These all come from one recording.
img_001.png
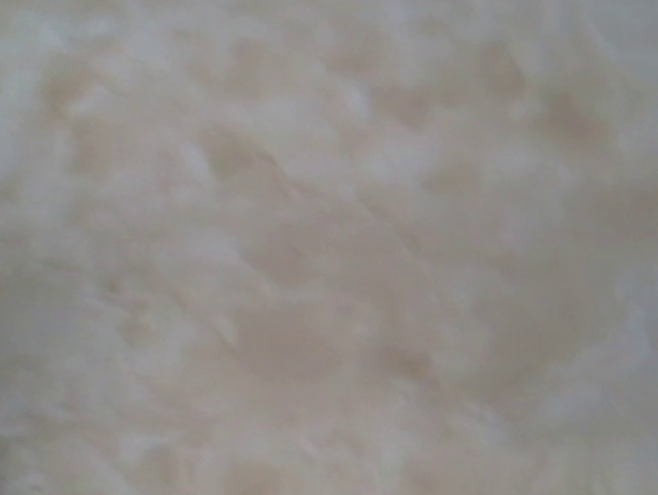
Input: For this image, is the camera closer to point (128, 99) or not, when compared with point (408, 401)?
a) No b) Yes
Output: a)
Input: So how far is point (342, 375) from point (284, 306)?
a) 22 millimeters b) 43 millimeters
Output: b)
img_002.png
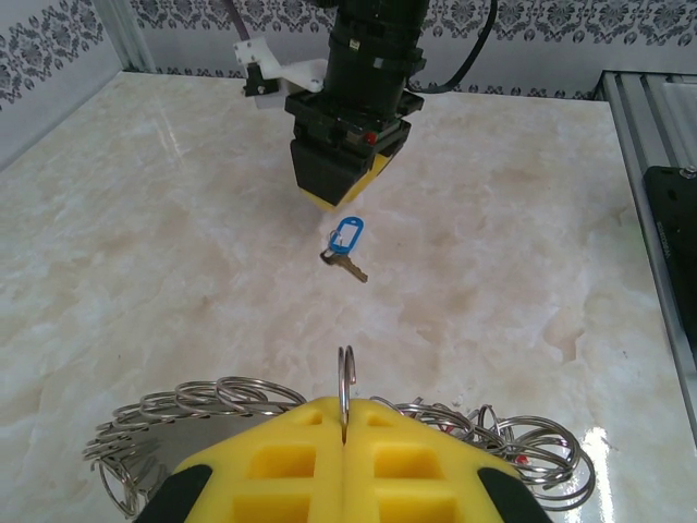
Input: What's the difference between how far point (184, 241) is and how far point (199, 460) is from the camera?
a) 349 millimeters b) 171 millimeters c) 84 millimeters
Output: a)
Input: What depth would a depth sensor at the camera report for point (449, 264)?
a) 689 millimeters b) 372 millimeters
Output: b)
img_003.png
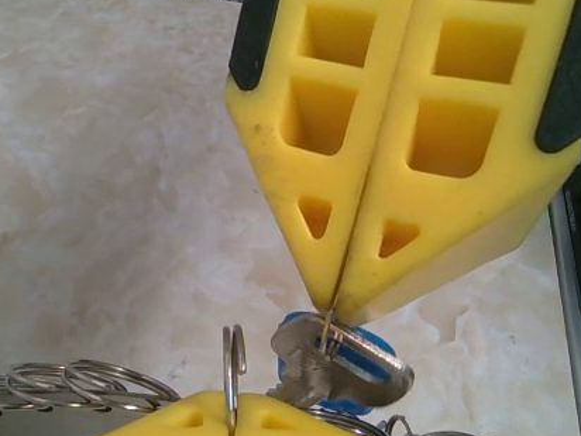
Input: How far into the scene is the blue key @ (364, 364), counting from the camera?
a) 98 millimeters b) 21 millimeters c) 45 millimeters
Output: a)
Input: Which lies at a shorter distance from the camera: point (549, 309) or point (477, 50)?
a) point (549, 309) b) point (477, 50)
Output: b)
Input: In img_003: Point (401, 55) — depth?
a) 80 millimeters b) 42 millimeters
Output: a)
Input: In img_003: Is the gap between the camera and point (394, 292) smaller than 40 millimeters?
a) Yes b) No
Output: b)
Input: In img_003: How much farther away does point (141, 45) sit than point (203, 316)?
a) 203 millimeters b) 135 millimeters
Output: a)
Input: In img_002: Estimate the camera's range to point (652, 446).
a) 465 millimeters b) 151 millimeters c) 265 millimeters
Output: c)
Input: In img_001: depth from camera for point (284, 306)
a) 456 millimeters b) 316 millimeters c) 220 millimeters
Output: b)
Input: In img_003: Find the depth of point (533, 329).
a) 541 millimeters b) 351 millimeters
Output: b)
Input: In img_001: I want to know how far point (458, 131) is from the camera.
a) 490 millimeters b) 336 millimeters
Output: b)
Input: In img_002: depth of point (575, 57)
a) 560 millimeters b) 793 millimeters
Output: a)
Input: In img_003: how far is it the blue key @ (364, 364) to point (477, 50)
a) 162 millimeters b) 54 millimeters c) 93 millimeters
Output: b)
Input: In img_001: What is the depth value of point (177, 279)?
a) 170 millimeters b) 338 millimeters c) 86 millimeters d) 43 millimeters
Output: b)
